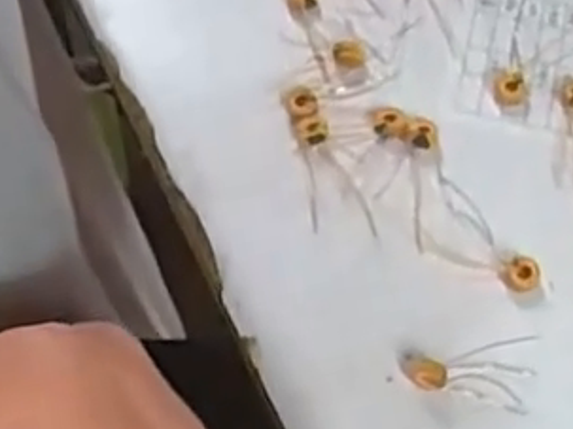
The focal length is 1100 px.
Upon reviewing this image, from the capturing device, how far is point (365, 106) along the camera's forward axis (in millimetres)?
394

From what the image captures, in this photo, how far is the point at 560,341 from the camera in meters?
0.358

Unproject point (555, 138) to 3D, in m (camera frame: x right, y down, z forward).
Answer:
(0.096, -0.027, 0.395)

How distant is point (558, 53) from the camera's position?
408mm

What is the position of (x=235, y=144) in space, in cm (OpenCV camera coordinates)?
(-1.8, -2.4, 38.8)

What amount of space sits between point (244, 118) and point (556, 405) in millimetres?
144

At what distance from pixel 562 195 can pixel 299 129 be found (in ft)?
0.309

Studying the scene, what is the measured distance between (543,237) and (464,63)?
74 millimetres

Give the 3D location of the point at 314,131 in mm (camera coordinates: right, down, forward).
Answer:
(10, -29, 388)

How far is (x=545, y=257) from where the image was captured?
1.218ft

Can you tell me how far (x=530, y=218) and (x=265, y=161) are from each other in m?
0.093

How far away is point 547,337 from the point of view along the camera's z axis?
1.175 ft

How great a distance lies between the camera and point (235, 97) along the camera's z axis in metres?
0.395

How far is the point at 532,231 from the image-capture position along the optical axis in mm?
377

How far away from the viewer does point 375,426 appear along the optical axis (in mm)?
342

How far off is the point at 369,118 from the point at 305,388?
10.1cm

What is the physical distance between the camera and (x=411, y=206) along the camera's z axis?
0.376 m
